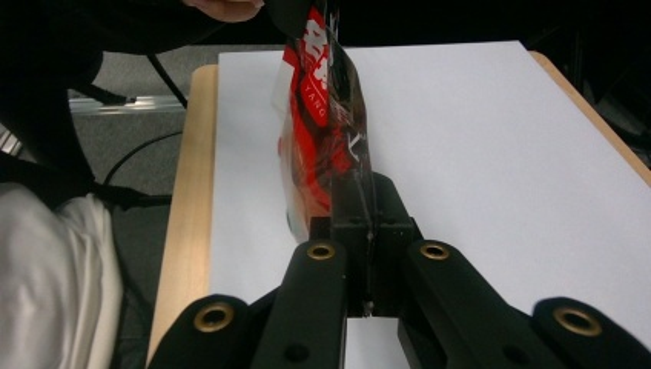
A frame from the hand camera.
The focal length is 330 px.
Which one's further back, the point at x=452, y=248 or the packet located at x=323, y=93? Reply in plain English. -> Given the point at x=452, y=248 and the packet located at x=323, y=93, the farther one from the lens is the packet located at x=323, y=93.
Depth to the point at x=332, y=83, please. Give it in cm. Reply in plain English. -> From the viewpoint of this photo, the point at x=332, y=83 is 9.9 cm away.
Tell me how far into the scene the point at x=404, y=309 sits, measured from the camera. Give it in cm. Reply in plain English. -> The point at x=404, y=309 has a depth from the camera of 7.9 cm.
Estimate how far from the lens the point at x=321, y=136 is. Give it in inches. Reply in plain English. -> The camera sees the point at x=321, y=136 at a depth of 4.4 in.
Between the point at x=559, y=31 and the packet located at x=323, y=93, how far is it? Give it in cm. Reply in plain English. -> The distance separating the packet located at x=323, y=93 and the point at x=559, y=31 is roughly 164.0 cm.
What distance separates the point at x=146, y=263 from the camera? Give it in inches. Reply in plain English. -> In camera coordinates, the point at x=146, y=263 has a depth of 14.2 in.
